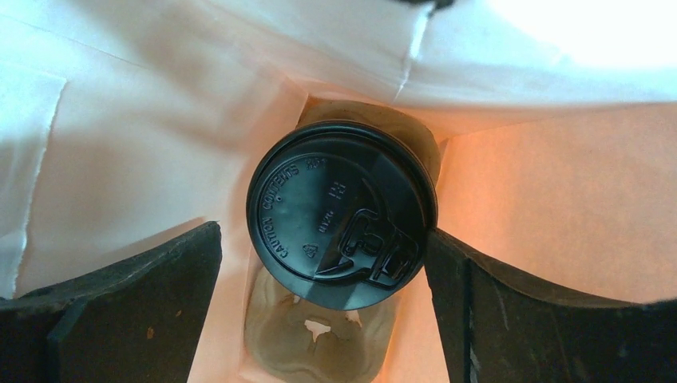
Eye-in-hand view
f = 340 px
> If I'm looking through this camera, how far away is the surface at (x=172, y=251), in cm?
10.8
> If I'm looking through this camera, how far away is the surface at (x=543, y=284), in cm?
8.3
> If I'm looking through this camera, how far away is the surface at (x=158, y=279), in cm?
9.8
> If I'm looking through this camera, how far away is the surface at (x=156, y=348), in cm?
9.7
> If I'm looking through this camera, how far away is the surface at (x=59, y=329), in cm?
6.3
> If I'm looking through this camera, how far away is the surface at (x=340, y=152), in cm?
15.4
